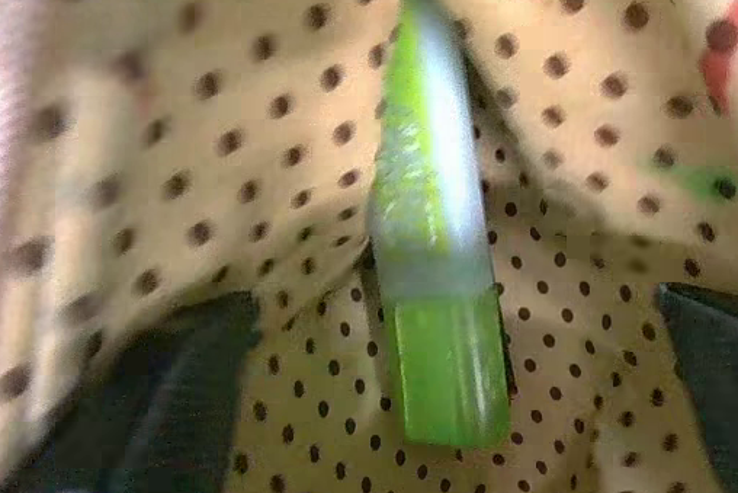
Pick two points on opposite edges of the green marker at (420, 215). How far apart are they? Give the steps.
Actual size ≈ 2.3 cm
Opposite edges: (371, 223), (483, 207)
Apparent size = √((483 − 371)² + (223 − 207)²) = 113 px
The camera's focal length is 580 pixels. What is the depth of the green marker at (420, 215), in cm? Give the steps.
Depth = focal length × actual size / apparent size = 580 × 2.3 / 113 = 11.8 cm
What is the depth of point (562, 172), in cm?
11.2
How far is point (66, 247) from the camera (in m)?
0.063
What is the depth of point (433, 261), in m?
0.118
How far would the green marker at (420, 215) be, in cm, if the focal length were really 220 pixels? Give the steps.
Depth = focal length × actual size / apparent size = 220 × 2.3 / 113 = 4.5 cm
